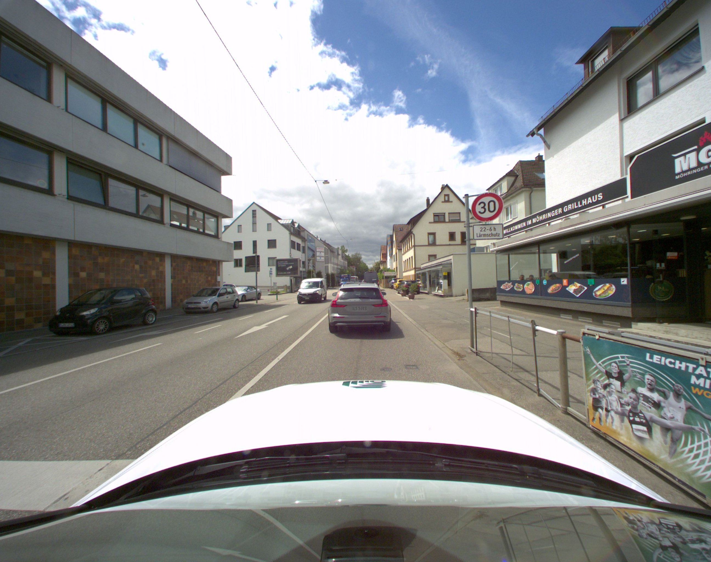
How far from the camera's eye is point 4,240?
939 centimetres

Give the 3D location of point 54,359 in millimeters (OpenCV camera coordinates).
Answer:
(-6890, 1788, 5982)

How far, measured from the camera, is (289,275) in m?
41.6

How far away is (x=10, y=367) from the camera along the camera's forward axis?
218 inches

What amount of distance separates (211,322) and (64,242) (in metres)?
7.02

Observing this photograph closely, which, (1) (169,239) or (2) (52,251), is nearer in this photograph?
(2) (52,251)

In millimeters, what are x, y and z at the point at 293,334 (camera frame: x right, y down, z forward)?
(-1962, 1591, 7740)

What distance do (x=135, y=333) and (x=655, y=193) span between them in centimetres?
1499

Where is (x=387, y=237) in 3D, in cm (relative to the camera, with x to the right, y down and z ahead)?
(712, -1111, 7077)

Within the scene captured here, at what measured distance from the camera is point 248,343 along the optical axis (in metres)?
6.79

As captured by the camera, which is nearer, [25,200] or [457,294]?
[25,200]

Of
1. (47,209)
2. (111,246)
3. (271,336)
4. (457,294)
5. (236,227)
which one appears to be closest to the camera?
(271,336)

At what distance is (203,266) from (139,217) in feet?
17.7

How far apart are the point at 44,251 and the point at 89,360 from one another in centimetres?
859

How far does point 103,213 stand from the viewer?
1218 cm

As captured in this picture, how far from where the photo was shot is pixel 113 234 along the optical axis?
12.6 meters

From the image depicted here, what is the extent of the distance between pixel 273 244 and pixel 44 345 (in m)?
42.6

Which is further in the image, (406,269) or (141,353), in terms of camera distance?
(406,269)

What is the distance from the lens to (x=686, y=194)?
17.0ft

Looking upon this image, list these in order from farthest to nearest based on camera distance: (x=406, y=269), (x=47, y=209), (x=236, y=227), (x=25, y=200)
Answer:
(x=236, y=227), (x=406, y=269), (x=47, y=209), (x=25, y=200)

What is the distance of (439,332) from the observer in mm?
7494

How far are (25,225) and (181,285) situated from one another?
8.18 m

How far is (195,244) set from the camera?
17.9 m
